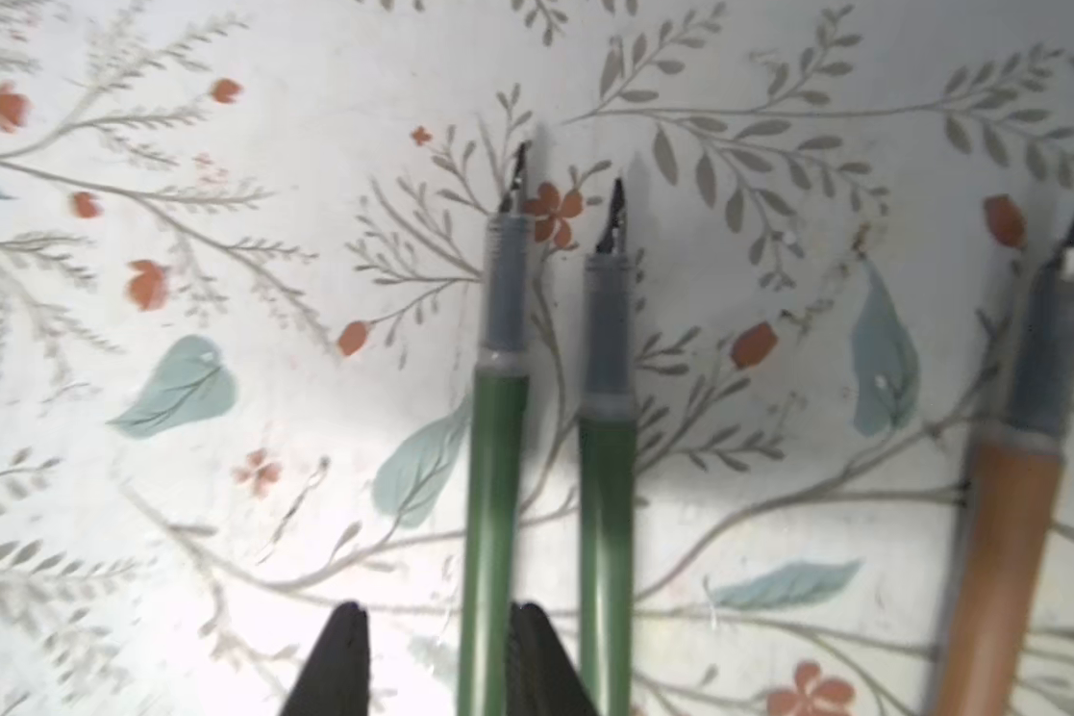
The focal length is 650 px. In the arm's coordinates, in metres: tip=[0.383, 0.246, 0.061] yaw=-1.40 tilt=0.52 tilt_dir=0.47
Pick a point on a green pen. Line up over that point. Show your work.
Green pen: at (496, 436)
Spot straight below the gripper: (481, 544)
Error right in the image ≈ 0.003 m
Error up in the image ≈ 0.021 m
Image right, in the arm's axes = (cos(yaw), sin(yaw)) = (cos(-1.40), sin(-1.40)) = (0.170, -0.985)
Image up, in the arm's axes = (-sin(yaw), cos(yaw)) = (0.985, 0.170)
Move = error right * image right + error up * image up = 0.003 * (0.170, -0.985) + 0.021 * (0.985, 0.170) = (0.021, 0.001) m
Target = tip + move = (0.383, 0.246) + (0.021, 0.001) = (0.404, 0.247) m
Distance to move = sqrt(0.021^2 + 0.001^2) = 0.021 m
Lined up before the move (within 0.02 m)? 0.021 >= 0.02, so no
